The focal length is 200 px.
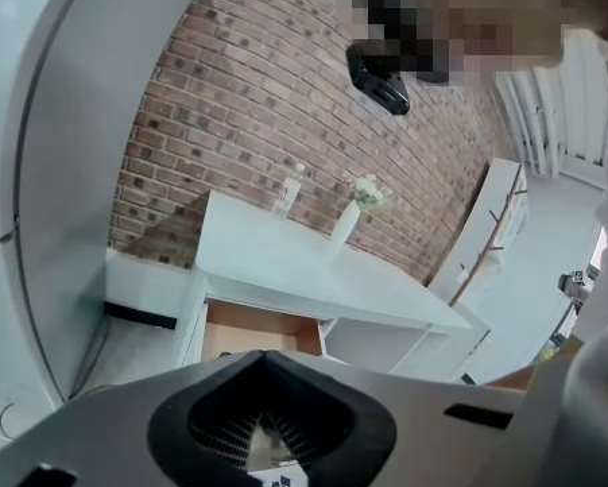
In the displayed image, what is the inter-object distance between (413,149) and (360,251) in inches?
25.09

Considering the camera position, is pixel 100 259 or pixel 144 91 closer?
pixel 144 91

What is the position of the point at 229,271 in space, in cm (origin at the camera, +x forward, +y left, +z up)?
(25.8, 9.9, -3.8)

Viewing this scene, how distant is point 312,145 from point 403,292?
0.675 metres

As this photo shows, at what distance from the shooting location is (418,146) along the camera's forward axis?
3.469 ft

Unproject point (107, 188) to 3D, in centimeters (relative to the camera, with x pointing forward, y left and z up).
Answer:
(43.5, 59.0, 18.3)

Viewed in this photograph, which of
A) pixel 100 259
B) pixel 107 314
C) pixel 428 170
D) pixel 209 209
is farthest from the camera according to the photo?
pixel 428 170

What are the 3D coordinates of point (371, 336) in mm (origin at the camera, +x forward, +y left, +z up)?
(880, -317, -415)

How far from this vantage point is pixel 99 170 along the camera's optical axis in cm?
34.7

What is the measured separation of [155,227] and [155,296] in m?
0.323

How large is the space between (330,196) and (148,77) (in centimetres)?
85.1

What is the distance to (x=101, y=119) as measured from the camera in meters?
0.274

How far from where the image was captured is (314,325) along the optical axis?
1.592ft

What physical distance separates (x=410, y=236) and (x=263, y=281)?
1.300 metres

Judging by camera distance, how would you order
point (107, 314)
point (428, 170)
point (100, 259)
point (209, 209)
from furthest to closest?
point (428, 170) → point (107, 314) → point (100, 259) → point (209, 209)

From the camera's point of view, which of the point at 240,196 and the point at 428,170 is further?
the point at 428,170

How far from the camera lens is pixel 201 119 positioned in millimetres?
603

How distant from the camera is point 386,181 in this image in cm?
105.6

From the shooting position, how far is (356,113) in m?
0.840

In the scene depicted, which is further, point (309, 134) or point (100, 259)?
point (309, 134)

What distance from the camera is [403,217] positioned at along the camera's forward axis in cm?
122.7

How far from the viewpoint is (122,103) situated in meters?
0.333

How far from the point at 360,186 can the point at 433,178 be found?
718 millimetres
